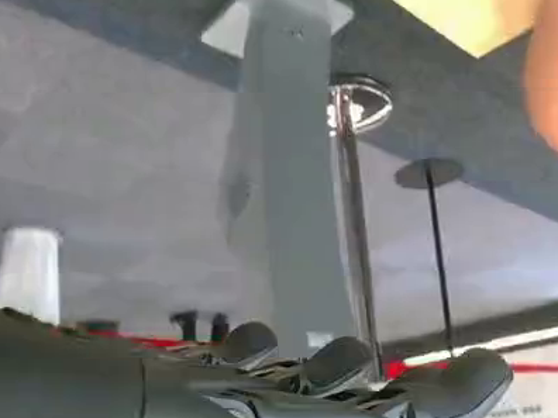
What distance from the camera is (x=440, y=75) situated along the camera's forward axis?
5.996ft

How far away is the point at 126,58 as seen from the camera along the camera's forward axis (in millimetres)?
1689

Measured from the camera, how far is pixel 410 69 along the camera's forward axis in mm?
1792

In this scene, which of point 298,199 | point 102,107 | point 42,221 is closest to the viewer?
point 298,199

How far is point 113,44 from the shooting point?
1.630 meters

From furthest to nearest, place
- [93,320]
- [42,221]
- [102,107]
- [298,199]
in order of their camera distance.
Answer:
1. [93,320]
2. [42,221]
3. [102,107]
4. [298,199]

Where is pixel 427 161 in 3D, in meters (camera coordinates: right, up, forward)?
(0.579, 0.186, 2.342)

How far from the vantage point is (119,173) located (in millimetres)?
2295

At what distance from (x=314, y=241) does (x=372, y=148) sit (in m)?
1.017

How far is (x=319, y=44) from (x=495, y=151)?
108.7 cm

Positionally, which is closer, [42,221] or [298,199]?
[298,199]

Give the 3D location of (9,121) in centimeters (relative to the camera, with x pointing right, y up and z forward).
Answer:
(-82.3, 26.7, 193.4)

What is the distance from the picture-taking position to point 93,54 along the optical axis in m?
1.667

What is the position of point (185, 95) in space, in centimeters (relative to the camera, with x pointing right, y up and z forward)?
(-27.6, 34.0, 185.9)

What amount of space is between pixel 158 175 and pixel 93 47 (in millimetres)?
749

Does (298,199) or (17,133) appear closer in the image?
(298,199)

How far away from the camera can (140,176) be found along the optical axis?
91.34 inches

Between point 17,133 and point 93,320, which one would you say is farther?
point 93,320

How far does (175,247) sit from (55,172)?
2.870 feet

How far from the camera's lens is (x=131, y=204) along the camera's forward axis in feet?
8.323

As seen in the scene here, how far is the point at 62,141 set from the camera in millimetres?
2068

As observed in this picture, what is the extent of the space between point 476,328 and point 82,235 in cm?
342.1

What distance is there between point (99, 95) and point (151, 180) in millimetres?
569
